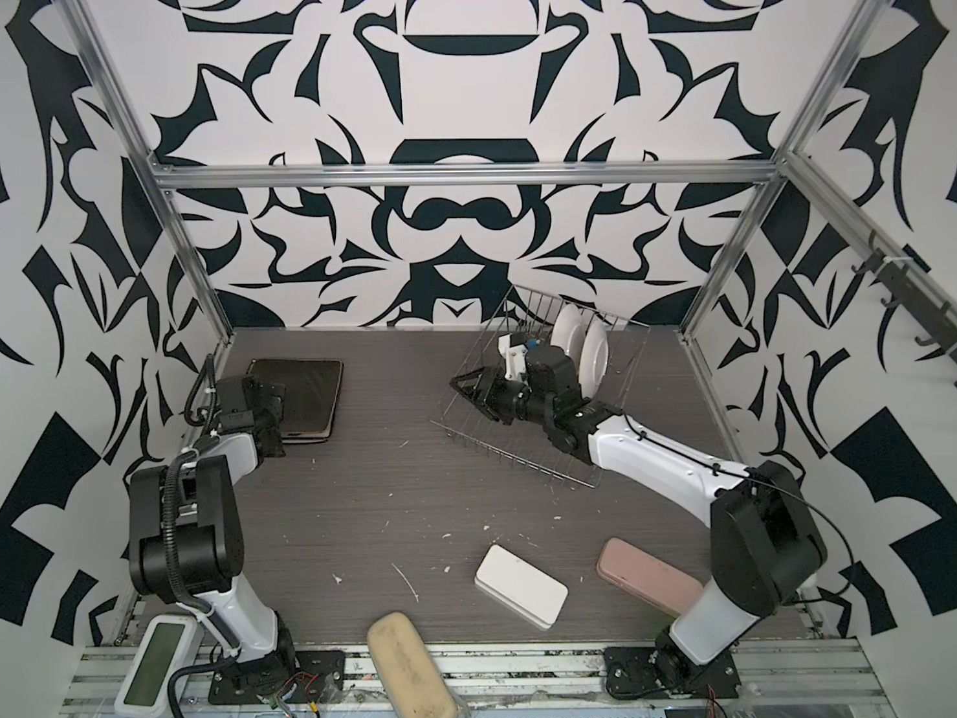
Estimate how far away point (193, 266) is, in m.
1.113
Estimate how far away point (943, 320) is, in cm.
61.3
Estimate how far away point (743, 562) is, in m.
0.465
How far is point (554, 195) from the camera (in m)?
1.023
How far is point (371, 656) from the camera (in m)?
0.759
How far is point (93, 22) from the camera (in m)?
0.781
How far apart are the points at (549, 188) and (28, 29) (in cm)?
87.8
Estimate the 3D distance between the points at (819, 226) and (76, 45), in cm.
127.2
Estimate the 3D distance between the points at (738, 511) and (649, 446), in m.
0.126
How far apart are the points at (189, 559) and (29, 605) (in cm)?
39.7
